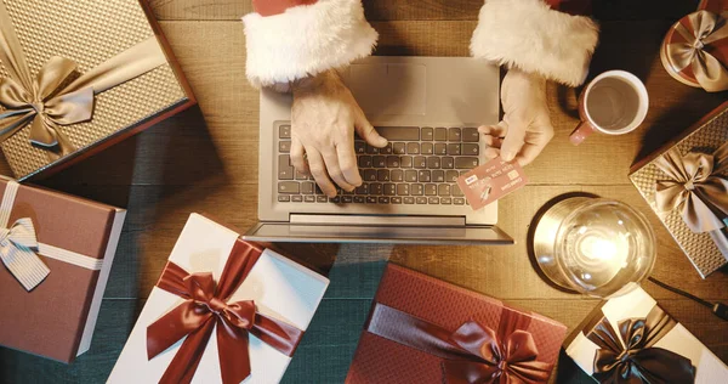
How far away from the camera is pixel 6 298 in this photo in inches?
29.0

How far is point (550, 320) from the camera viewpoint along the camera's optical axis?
30.4 inches

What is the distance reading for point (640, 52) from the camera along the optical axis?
0.83m

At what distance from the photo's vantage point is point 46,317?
0.73 m

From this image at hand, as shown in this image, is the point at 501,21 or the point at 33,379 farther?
the point at 33,379

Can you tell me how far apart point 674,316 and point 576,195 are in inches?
12.1

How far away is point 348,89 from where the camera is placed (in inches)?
29.7

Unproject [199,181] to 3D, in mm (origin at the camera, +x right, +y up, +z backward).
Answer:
(-327, 20, -832)

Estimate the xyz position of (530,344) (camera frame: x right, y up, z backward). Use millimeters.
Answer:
(288, -263, -723)

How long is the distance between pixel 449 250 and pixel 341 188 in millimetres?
261

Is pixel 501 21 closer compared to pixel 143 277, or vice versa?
pixel 501 21

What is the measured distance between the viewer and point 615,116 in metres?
0.77

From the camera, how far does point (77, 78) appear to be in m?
0.71

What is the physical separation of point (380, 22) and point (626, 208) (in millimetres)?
563

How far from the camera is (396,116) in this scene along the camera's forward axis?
0.76 metres

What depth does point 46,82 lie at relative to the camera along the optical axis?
70 cm

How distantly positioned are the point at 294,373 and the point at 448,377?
12.3 inches

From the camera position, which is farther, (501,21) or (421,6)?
(421,6)

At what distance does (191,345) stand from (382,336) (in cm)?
34

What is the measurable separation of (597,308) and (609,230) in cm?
15

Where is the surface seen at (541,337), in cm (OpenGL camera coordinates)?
(33, -27, -77)
